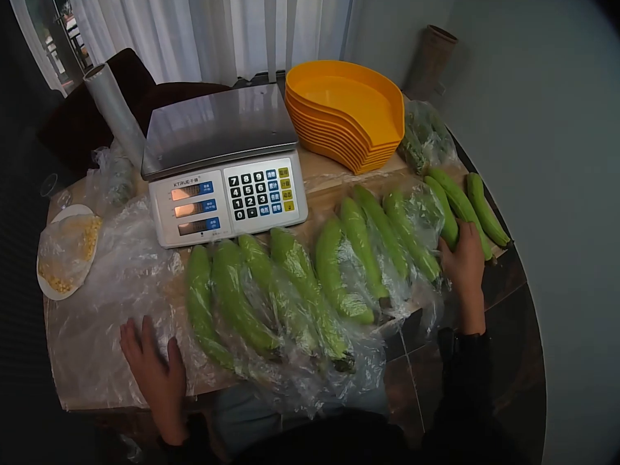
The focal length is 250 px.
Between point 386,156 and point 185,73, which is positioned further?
point 185,73

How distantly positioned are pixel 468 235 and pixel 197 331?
51.5cm

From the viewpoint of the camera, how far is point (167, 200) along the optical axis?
0.395m

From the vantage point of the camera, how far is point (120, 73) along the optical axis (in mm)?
1057

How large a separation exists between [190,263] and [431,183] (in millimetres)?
528

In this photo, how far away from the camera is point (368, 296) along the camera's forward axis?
39.4 cm

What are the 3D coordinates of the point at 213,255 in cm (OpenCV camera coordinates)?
(-16.6, 3.8, 41.2)

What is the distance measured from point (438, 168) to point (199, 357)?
0.655 m

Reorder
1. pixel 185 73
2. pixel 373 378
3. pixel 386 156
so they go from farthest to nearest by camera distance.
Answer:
pixel 185 73, pixel 386 156, pixel 373 378

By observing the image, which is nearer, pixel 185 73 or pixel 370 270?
pixel 370 270

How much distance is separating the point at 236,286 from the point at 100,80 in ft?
1.434

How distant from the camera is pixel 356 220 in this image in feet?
1.473

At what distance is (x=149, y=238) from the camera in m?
0.422

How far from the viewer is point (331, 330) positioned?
0.365 meters

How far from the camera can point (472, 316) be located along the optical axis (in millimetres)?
373

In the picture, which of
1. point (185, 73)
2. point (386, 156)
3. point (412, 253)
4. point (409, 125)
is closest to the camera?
point (412, 253)

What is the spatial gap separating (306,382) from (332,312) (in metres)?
0.120

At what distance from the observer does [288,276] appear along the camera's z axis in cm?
39.6

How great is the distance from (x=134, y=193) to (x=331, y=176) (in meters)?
0.440

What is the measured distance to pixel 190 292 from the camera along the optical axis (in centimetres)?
36.3

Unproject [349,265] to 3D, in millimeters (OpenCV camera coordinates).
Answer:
(65, 53, 409)

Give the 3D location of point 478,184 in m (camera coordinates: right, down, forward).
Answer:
(0.437, -0.128, 0.541)

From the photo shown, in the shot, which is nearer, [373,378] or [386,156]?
[373,378]
